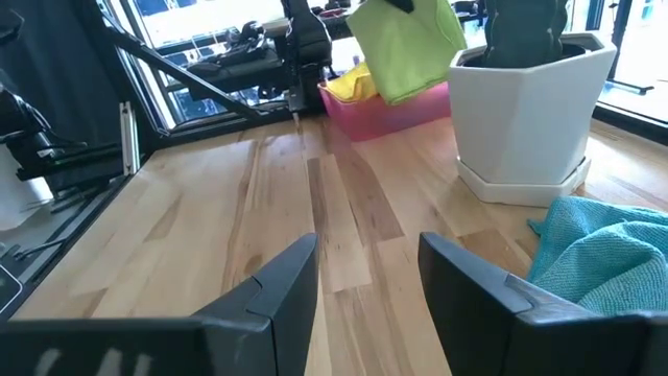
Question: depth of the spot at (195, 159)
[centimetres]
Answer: 61.5

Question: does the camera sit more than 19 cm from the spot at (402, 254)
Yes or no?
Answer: yes

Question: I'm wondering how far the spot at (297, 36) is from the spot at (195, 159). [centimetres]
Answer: 29.7

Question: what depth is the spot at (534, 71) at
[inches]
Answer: 10.2

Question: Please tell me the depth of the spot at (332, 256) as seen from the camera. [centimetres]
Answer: 32.7

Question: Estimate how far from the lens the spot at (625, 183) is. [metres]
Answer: 0.334

